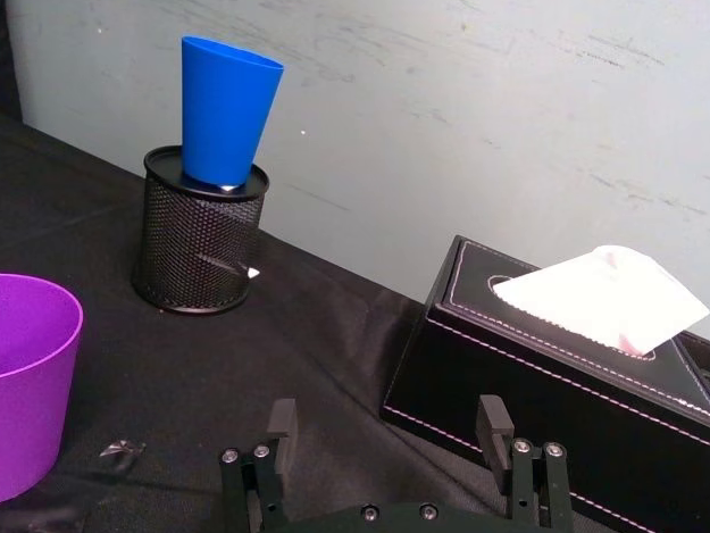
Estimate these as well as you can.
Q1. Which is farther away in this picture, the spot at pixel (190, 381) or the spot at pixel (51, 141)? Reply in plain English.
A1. Looking at the spot at pixel (190, 381) and the spot at pixel (51, 141), the one further back is the spot at pixel (51, 141).

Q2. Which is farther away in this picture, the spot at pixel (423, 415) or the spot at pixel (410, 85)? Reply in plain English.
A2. Looking at the spot at pixel (423, 415) and the spot at pixel (410, 85), the one further back is the spot at pixel (410, 85).

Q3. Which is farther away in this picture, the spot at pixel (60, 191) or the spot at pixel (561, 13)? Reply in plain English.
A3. Looking at the spot at pixel (60, 191) and the spot at pixel (561, 13), the one further back is the spot at pixel (561, 13).

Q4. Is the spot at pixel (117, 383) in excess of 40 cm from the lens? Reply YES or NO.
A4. NO

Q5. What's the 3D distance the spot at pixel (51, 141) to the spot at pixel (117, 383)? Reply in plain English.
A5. Going straight from the spot at pixel (51, 141) to the spot at pixel (117, 383) covers 37.8 cm.

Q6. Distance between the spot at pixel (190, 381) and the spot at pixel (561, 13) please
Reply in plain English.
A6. A string stretched from the spot at pixel (190, 381) to the spot at pixel (561, 13) would measure 56.8 cm.

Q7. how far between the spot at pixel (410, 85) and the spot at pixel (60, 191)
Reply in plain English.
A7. Measured in 3D, the distance from the spot at pixel (410, 85) to the spot at pixel (60, 191) is 44.3 cm.

